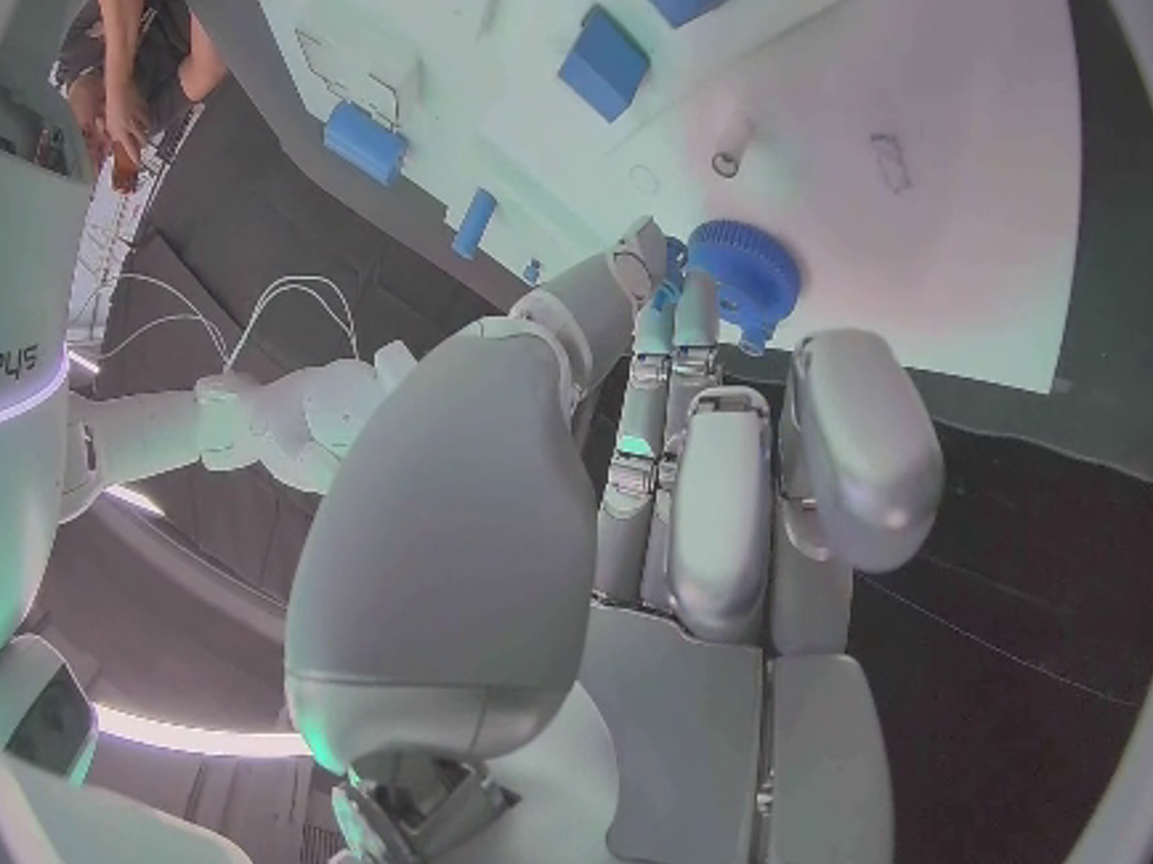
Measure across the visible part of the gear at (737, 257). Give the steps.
Physical size: about 4.6 cm
Opposite edges: (712, 222), (783, 319)
Size in the image = sqrt((783 - 712)^2 + (319 - 222)^2) = 120 px
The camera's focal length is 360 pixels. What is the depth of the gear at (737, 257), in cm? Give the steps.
Depth = focal length * physical size / size in the image = 360 * 4.6 / 120 = 13.8 cm
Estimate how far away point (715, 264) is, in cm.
14.4
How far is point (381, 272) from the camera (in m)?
1.12
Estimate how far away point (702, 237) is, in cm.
14.2
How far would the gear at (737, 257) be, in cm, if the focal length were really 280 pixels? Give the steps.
Depth = focal length * physical size / size in the image = 280 * 4.6 / 120 = 10.7 cm
